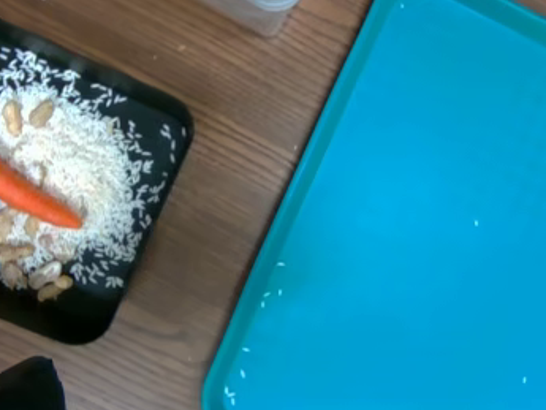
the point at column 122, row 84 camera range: 15.2 inches
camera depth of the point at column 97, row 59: 15.8 inches
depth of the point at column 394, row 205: 16.1 inches
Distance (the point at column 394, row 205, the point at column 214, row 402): 8.2 inches
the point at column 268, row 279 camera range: 16.0 inches
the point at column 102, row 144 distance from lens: 15.6 inches
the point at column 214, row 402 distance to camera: 15.7 inches
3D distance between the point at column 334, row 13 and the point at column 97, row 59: 7.4 inches
